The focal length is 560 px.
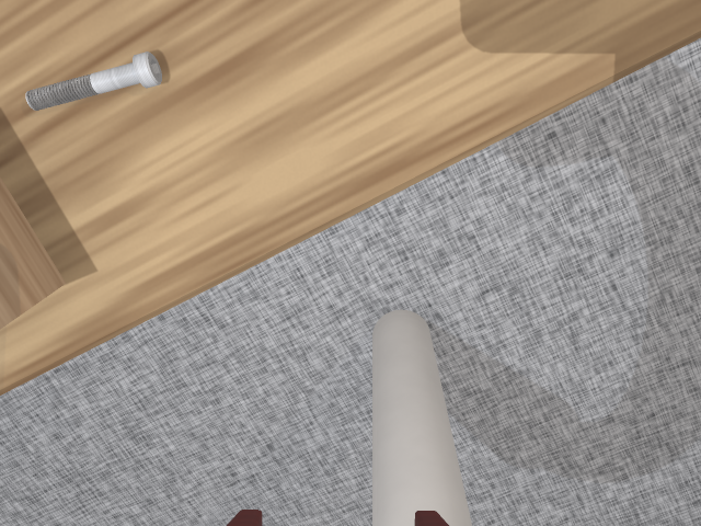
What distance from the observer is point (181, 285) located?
155 mm

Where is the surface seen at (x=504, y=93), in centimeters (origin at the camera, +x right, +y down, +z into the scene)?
(3.7, -4.1, 13.6)

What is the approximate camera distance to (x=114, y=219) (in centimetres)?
15.0

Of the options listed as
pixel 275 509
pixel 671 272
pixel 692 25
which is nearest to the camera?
pixel 692 25

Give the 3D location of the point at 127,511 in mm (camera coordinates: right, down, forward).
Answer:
(-402, 447, 1008)

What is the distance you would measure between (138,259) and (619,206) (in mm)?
781

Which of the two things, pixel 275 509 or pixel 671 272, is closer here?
pixel 671 272

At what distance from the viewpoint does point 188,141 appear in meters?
0.142

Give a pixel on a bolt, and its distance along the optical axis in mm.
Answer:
(98, 82), 132 mm

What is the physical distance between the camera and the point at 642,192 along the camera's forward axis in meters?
0.786

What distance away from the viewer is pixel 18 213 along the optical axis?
0.148 m

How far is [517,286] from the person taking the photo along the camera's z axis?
84.0cm

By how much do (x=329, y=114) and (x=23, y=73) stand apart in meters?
0.076

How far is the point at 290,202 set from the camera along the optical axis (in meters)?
0.147

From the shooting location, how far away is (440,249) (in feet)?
2.706

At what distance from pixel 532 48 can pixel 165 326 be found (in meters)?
0.836

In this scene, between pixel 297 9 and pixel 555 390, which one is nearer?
pixel 297 9
